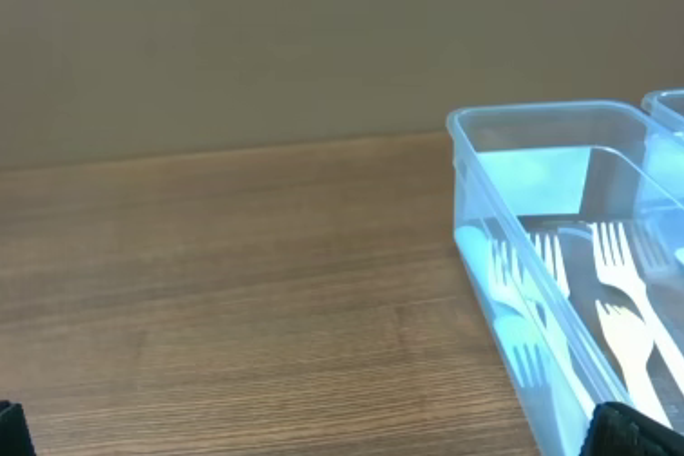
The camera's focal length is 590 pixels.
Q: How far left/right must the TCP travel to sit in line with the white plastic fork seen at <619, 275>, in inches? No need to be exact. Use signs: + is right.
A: +8
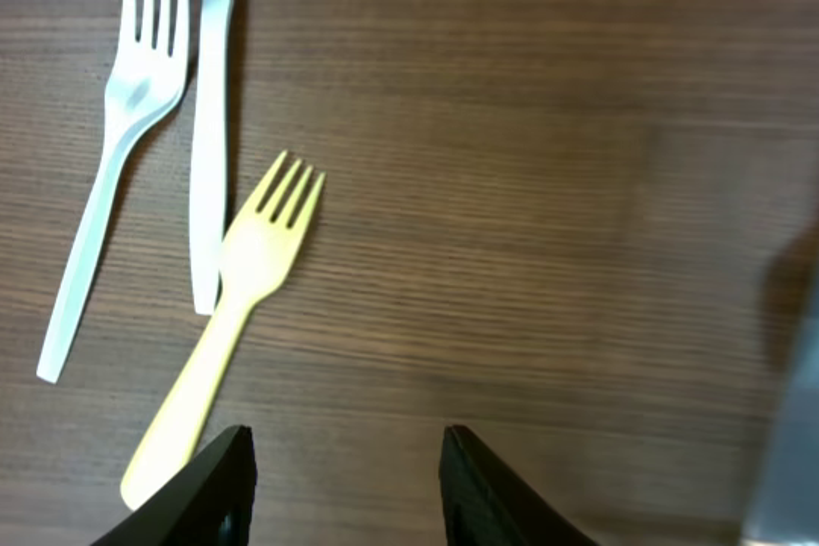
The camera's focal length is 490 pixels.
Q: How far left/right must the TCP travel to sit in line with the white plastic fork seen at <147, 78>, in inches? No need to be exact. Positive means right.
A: -3
